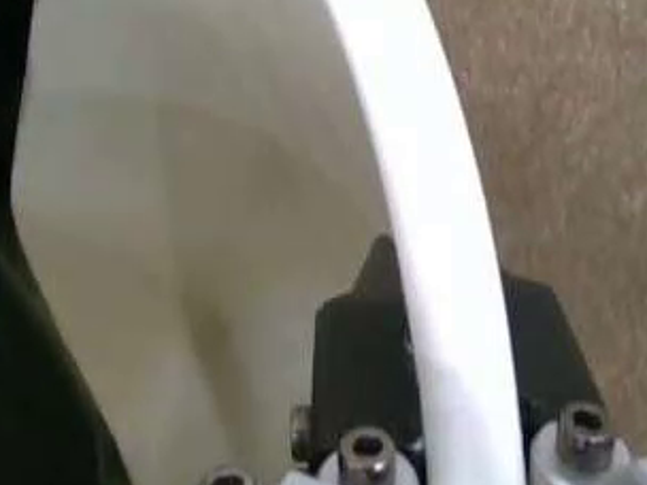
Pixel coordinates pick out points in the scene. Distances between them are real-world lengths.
The distance separating point (562,475) and point (122,96) is roughly 156 millimetres.
The distance separating point (618,377) and point (5,9) is roughly 268 millimetres.
The distance separating point (554,198) and point (113,154) is roughly 216 millimetres.
Seen from the camera, point (562,475) lies at a depth of 88 millimetres.
